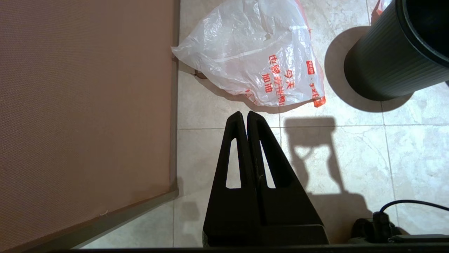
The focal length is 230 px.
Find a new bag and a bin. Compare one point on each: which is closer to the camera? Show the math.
New bag: pixel (253, 53), depth: about 62.3 cm
Bin: pixel (386, 66), depth: about 52.0 cm
Compare the depths: 52.0 < 62.3
Closer to the camera: bin
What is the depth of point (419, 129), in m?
0.660
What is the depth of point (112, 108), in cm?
35.7
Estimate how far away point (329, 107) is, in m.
0.679
